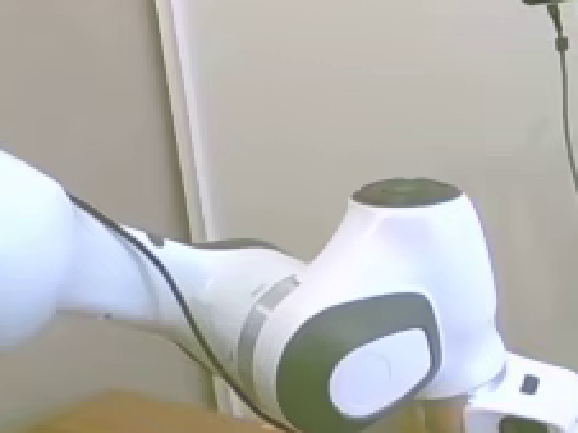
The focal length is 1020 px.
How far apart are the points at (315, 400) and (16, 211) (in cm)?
21.0
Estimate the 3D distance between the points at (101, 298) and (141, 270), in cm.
3.2
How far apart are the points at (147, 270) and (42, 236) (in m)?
0.164
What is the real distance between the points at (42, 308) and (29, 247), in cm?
3.6
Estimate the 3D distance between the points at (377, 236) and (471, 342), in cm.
9.6
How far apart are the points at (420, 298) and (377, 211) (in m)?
0.058
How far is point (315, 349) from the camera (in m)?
0.580
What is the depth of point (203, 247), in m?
0.689
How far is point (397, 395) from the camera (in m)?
0.604
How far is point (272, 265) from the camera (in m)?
0.656
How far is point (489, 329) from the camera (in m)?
0.651
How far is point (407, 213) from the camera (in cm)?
60.9
